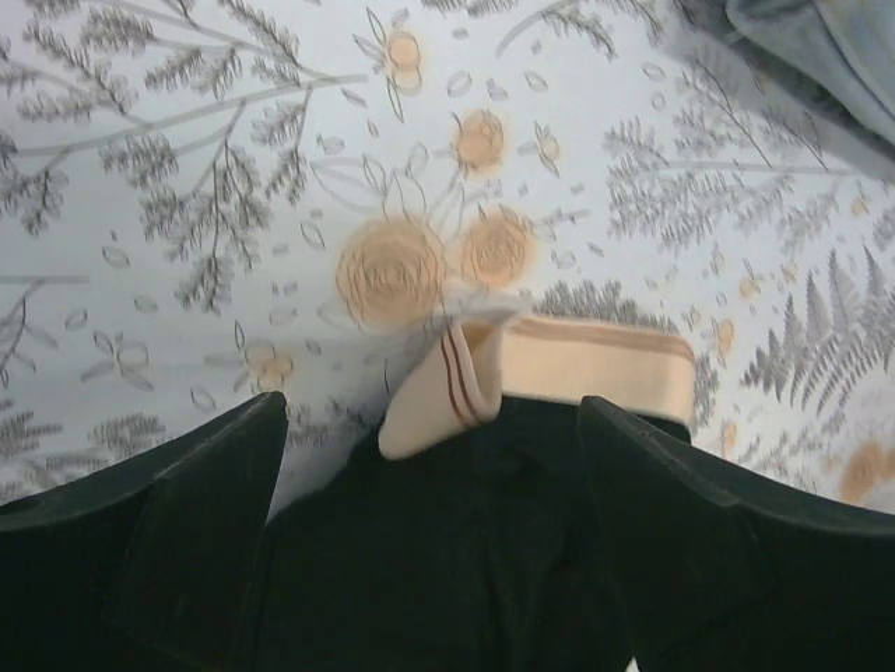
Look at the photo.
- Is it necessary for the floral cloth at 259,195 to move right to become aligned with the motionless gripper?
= Yes.
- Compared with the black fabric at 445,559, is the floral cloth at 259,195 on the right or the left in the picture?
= left
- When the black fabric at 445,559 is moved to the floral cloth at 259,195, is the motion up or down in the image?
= up
